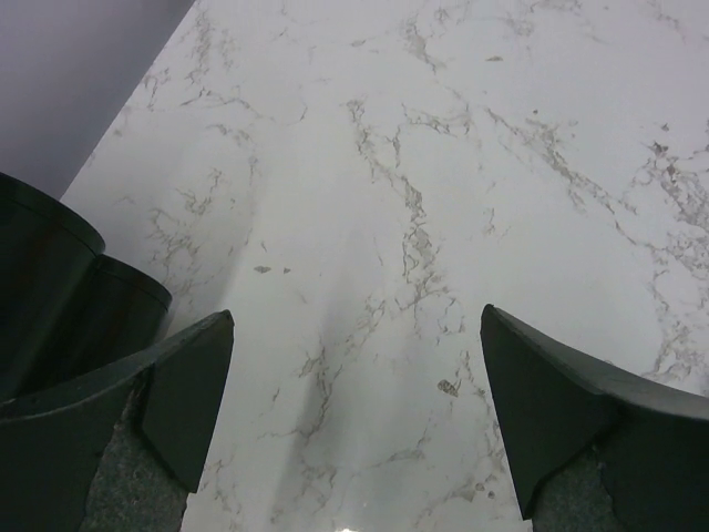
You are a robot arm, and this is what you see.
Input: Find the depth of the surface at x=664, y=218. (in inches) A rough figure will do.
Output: 10 in
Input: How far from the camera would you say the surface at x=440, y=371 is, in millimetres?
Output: 219 mm
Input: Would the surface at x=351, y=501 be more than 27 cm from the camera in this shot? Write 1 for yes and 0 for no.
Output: 0
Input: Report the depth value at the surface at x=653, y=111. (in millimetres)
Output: 283 mm
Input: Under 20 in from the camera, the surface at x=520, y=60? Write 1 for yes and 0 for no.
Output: 1
